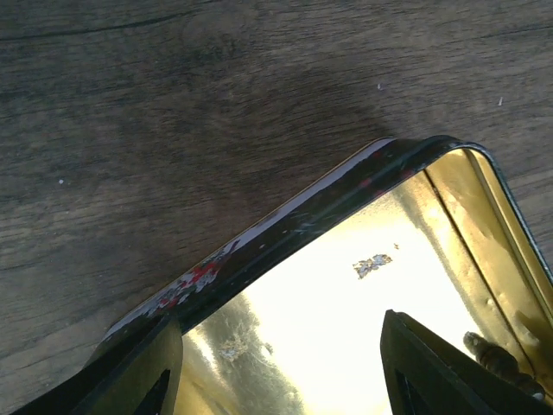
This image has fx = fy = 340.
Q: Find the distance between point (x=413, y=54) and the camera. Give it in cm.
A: The camera sees point (x=413, y=54) at a depth of 14.6 cm.
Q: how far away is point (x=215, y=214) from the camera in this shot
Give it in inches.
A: Point (x=215, y=214) is at a depth of 6.0 in.
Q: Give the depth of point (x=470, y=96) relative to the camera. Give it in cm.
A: In this image, the depth of point (x=470, y=96) is roughly 15.3 cm.
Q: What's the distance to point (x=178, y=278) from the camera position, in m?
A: Point (x=178, y=278) is at a depth of 0.153 m.
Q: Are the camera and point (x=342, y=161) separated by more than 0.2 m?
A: No
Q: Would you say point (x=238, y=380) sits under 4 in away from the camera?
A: No
